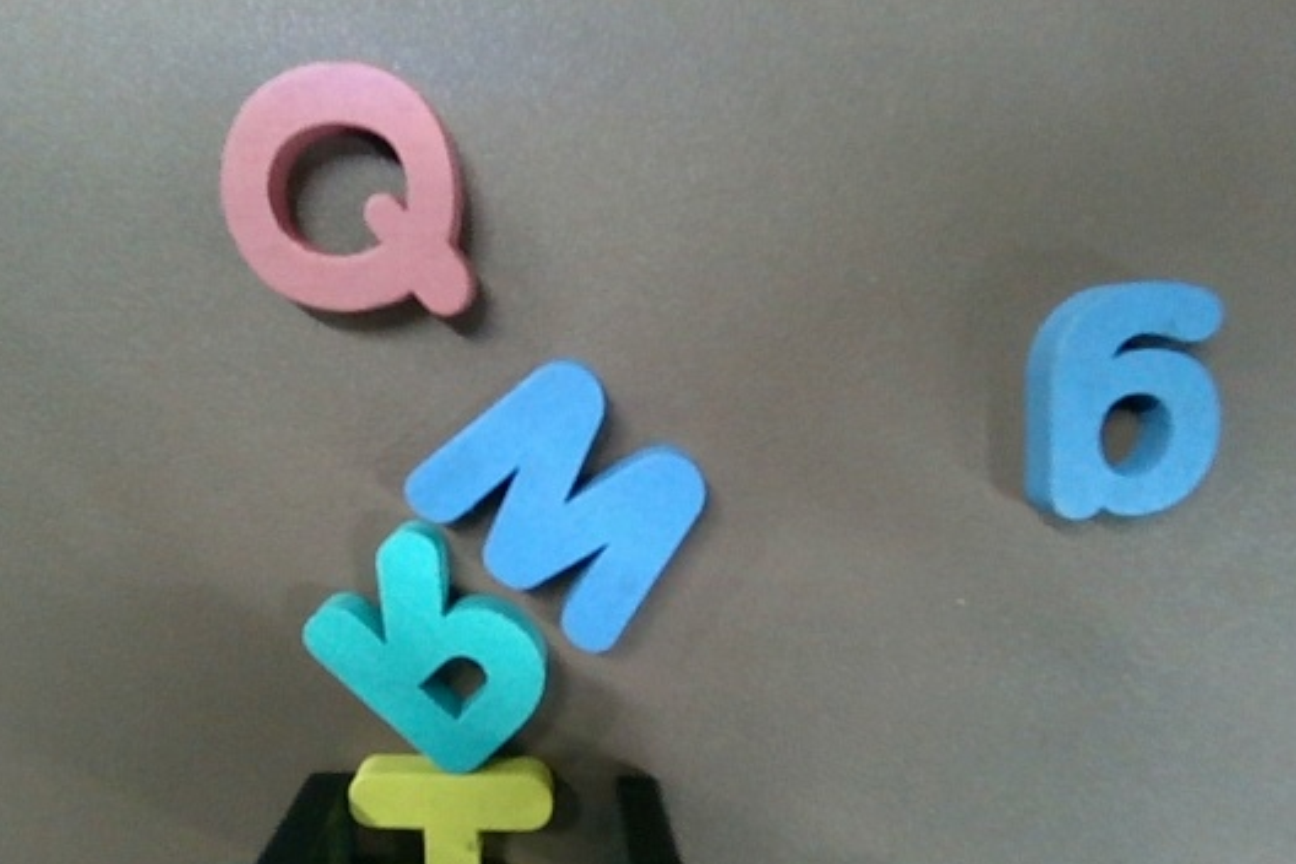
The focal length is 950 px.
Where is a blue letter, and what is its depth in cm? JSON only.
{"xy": [634, 514], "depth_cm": 13.6}
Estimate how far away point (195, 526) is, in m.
0.146
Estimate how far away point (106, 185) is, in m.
0.136
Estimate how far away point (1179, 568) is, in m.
0.144
